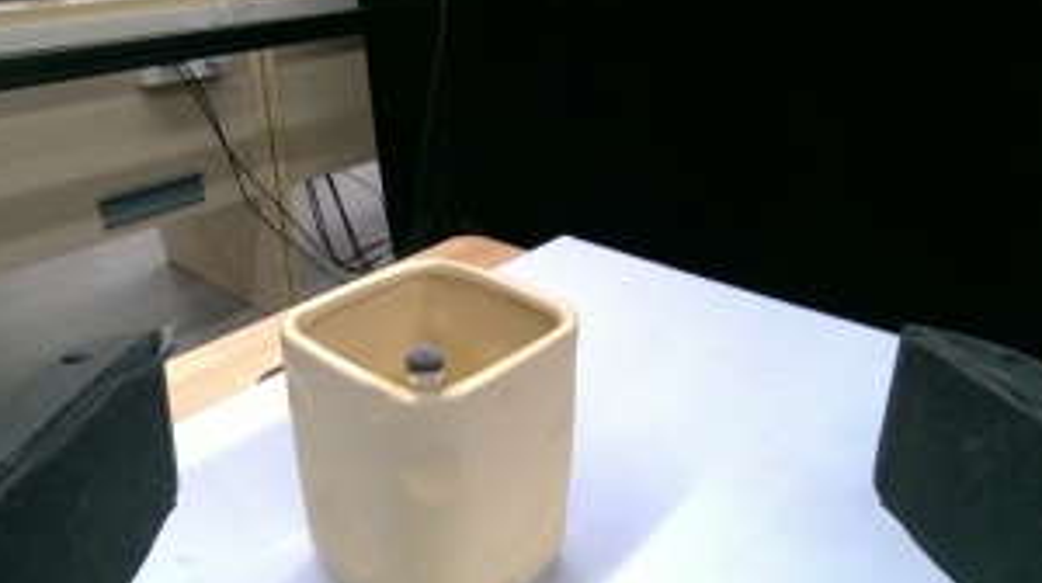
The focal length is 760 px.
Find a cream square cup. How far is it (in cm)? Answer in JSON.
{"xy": [432, 466], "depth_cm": 22.2}
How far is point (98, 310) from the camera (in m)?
1.886
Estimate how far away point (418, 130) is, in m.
1.407
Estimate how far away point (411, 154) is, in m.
1.432
